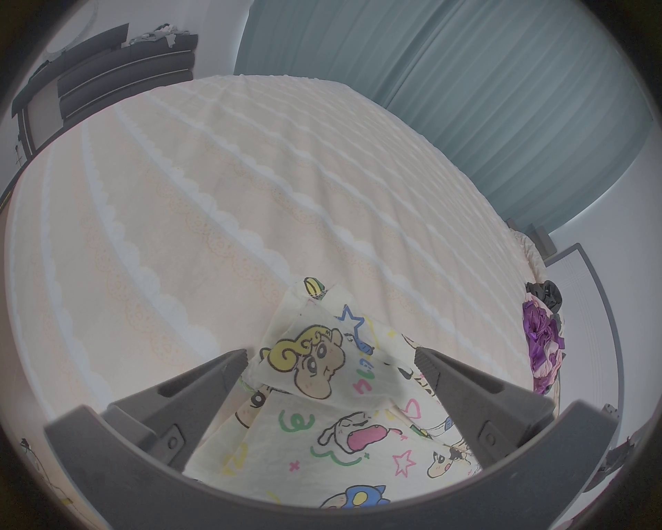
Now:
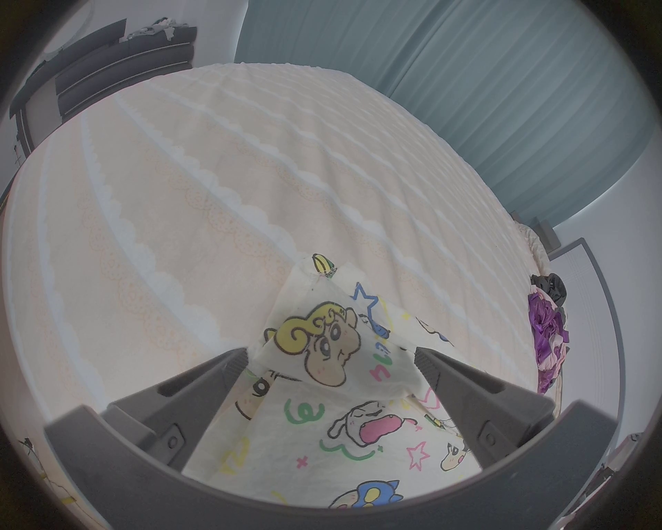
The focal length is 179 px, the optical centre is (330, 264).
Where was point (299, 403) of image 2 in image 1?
[292, 414]
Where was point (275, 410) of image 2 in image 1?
[270, 420]
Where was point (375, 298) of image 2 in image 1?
[362, 319]
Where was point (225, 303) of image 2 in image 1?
[225, 323]
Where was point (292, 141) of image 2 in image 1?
[288, 161]
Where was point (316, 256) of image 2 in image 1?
[307, 279]
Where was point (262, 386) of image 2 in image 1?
[259, 398]
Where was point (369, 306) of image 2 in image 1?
[355, 326]
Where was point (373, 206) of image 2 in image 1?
[364, 226]
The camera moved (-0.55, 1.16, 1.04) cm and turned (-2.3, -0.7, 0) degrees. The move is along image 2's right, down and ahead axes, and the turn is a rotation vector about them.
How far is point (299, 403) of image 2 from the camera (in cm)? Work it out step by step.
Same point in image 1: (292, 414)
Lens distortion: too large to triangulate
Depth by eye ≈ 7.9 cm
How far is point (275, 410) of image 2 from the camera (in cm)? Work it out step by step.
Same point in image 1: (270, 420)
Lens distortion: too large to triangulate
Depth by eye ≈ 7.3 cm
